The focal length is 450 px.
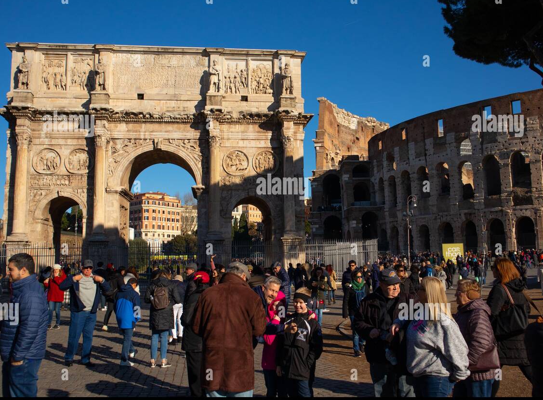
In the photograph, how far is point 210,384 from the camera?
3.47 meters

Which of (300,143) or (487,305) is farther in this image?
(300,143)

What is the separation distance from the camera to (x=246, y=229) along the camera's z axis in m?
53.9

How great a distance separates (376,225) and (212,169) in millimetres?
29954

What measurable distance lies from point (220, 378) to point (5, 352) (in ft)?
6.93

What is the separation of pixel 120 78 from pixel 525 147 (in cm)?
2925

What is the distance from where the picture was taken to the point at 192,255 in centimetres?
1986

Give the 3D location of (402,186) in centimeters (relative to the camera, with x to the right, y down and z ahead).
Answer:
(1232, -131, 4197)

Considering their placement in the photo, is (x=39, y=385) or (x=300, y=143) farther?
(x=300, y=143)

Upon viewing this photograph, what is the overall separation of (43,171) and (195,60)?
8380mm

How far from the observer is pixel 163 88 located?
2058 centimetres

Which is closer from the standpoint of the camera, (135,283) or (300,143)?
(135,283)

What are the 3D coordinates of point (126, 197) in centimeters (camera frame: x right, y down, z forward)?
(-673, -11, 2113)

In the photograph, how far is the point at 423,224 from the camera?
39335mm

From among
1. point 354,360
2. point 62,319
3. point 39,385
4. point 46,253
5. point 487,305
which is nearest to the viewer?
point 487,305

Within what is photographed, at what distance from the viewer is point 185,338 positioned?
16.9 feet

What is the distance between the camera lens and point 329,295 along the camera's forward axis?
17298mm

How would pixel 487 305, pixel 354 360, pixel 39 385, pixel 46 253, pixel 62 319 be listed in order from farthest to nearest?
pixel 46 253, pixel 62 319, pixel 354 360, pixel 39 385, pixel 487 305

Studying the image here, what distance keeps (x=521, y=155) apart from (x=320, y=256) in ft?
86.0

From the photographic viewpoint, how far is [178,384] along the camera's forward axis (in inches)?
243

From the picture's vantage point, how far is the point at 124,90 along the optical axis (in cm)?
2045

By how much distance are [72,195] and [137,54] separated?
22.8 feet

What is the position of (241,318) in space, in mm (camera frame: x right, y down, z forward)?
(-245, 955, 3622)
